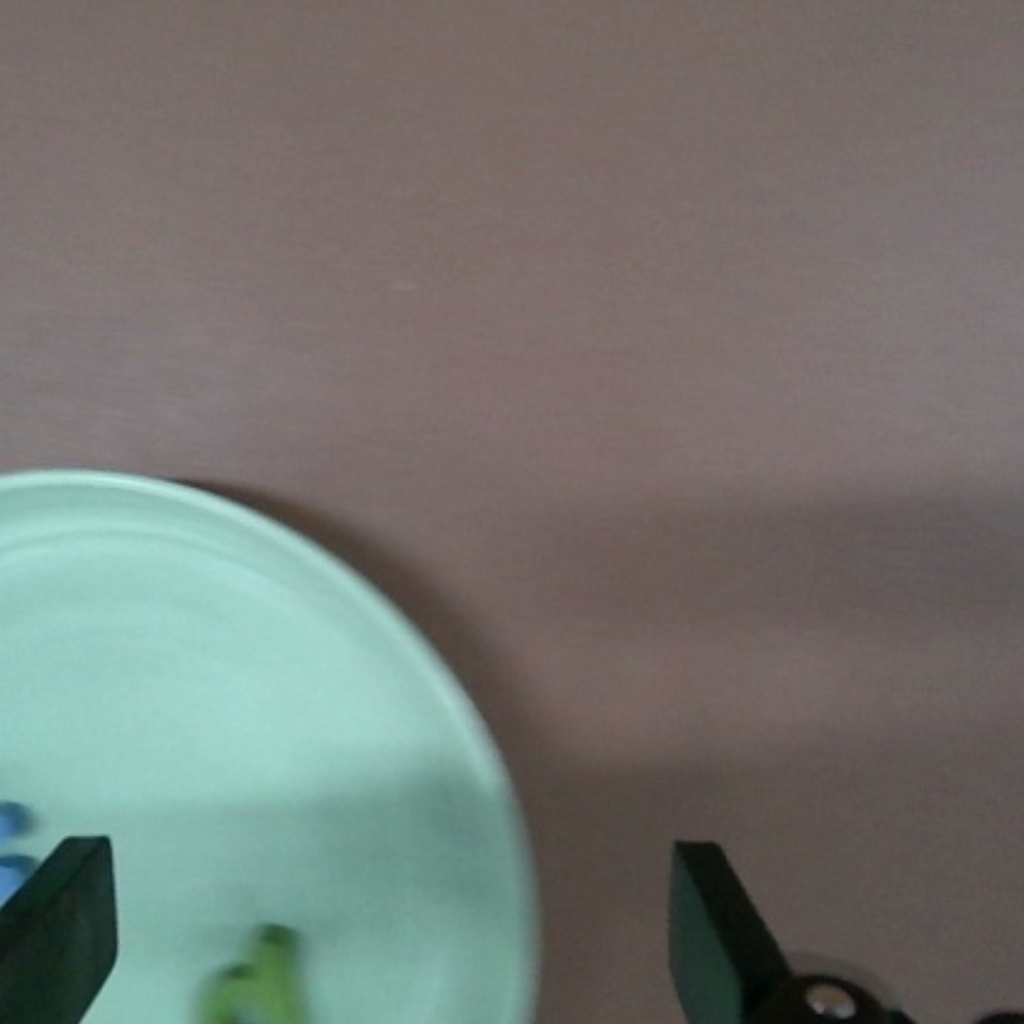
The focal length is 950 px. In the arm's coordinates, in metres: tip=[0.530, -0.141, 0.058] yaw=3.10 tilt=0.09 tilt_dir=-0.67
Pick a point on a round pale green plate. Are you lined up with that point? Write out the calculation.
Round pale green plate: pixel (120, 654)
Where the gripper would land: (425, 794)
Gap right in the image ≈ -0.074 m
Gap up in the image ≈ 0.033 m
Image right, in the arm's axes = (cos(yaw), sin(yaw)) = (cos(3.10), sin(3.10)) = (-0.999, 0.042)
Image up, in the arm's axes = (-sin(yaw), cos(yaw)) = (-0.042, -0.999)
Move = gap right * image right + gap up * image up = -0.074 * (-0.999, 0.042) + 0.033 * (-0.042, -0.999) = (0.073, -0.036) m
Target = tip + move = (0.530, -0.141) + (0.073, -0.036) = (0.603, -0.177) m
Distance to move = sqrt(0.073^2 + (-0.036)^2) = 0.081 m
Lined up (within 0.02 m)? 0.081 >= 0.02, so no
